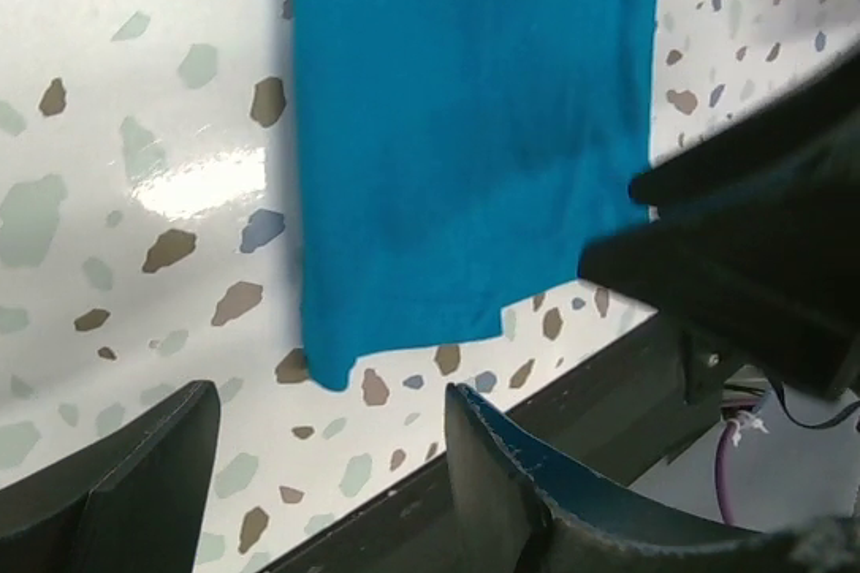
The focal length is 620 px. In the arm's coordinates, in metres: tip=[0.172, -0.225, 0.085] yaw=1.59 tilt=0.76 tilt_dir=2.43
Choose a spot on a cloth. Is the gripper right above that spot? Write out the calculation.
Cloth: pixel (474, 41)
Where the gripper would land: (215, 305)
Error right in the picture ≈ 0.108 m
Error up in the picture ≈ 0.089 m
Picture right, in the arm's axes = (cos(yaw), sin(yaw)) = (cos(1.59), sin(1.59)) = (-0.019, 1.000)
Picture up, in the arm's axes = (-sin(yaw), cos(yaw)) = (-1.000, -0.019)
Move = error right * picture right + error up * picture up = 0.108 * (-0.019, 1.000) + 0.089 * (-1.000, -0.019) = (-0.091, 0.106) m
Goal = tip + move = (0.172, -0.225) + (-0.091, 0.106) = (0.081, -0.119) m
Length of the move = sqrt((-0.091)^2 + 0.106^2) = 0.140 m
Lined up (within 0.02 m)? 0.140 >= 0.02, so no
